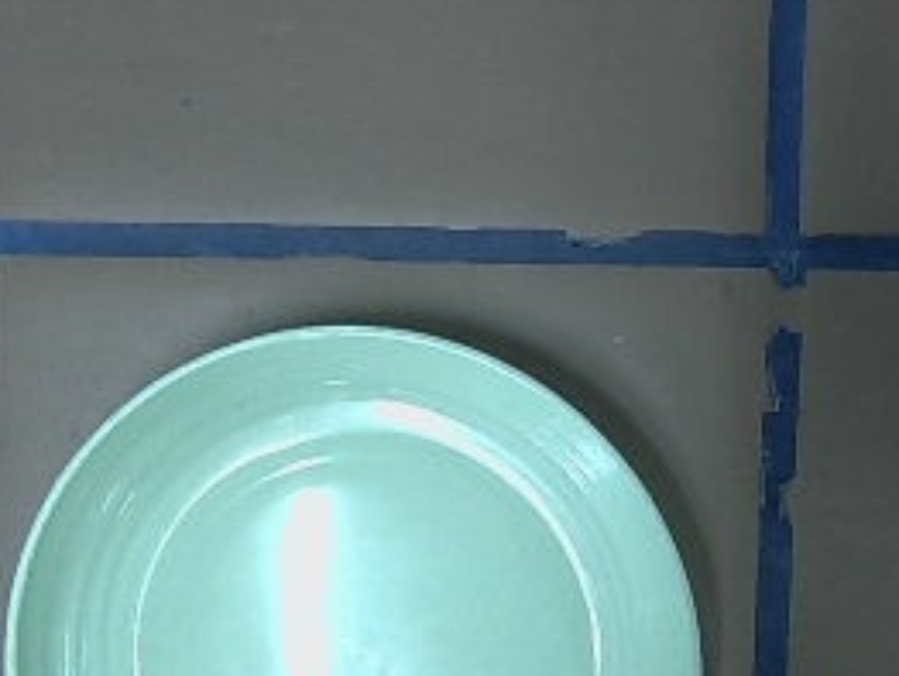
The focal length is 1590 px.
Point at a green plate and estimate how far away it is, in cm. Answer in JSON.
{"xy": [348, 667], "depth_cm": 48.6}
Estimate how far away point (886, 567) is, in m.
0.476
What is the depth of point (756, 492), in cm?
47.5
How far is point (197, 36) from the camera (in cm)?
46.7
